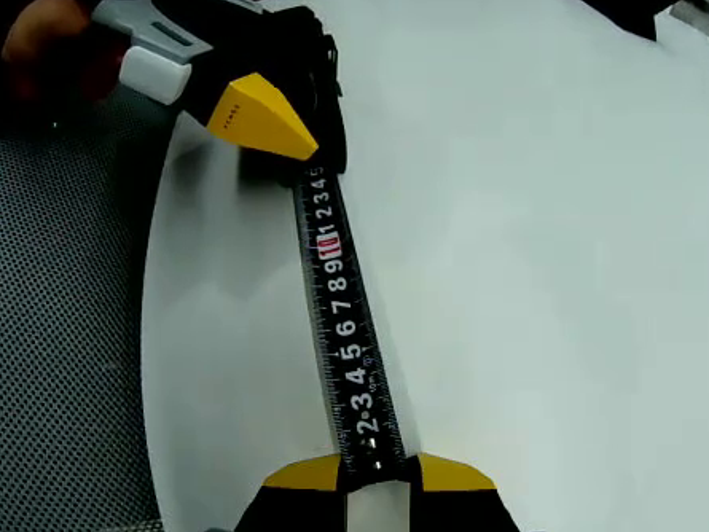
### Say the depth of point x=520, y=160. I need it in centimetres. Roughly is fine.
About 17 centimetres.

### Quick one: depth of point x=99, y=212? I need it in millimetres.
It's about 191 millimetres away.

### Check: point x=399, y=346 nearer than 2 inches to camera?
nope

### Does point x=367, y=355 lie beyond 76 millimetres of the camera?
yep

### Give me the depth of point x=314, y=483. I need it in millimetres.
Somewhere near 81 millimetres.

